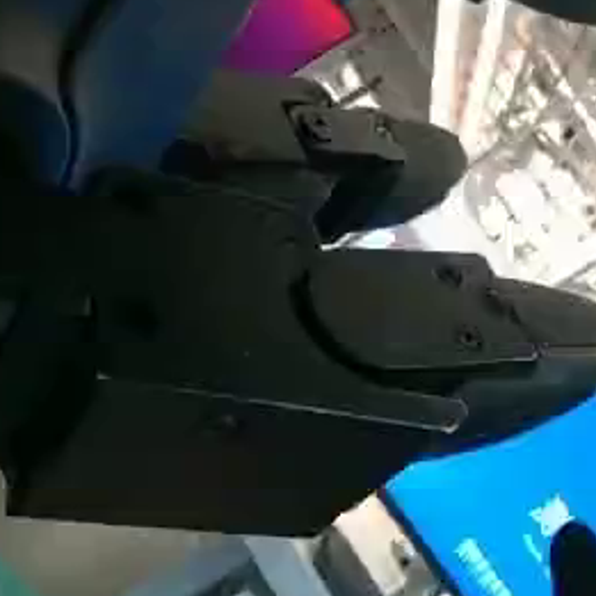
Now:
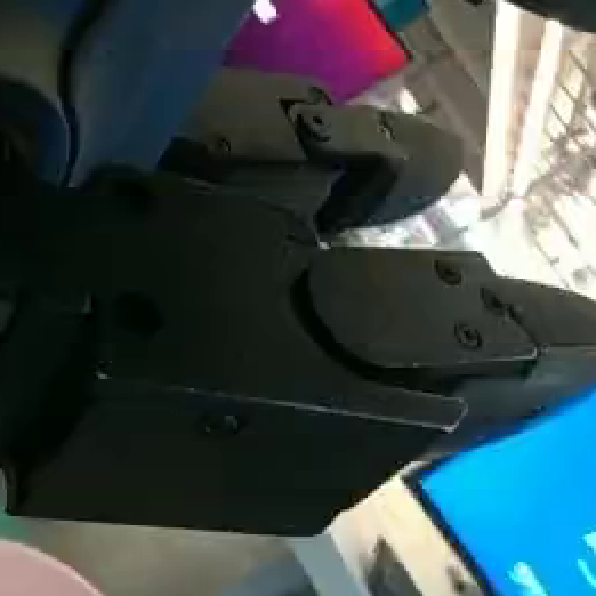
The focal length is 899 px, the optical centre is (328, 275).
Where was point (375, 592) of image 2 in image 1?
[323, 573]
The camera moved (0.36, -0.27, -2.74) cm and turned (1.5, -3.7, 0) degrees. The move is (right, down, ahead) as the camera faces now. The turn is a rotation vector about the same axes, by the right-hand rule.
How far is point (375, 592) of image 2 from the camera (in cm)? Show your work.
In image 1: (323, 573)
Lens distortion: small
Corrected for the turn = (323, 573) rotated by (-1.5, 3.7, 0) degrees = (381, 600)
Parallax in y = 600 - 592 = 8 px, too small to triangulate
Depth by eye ≈ 113.0 cm
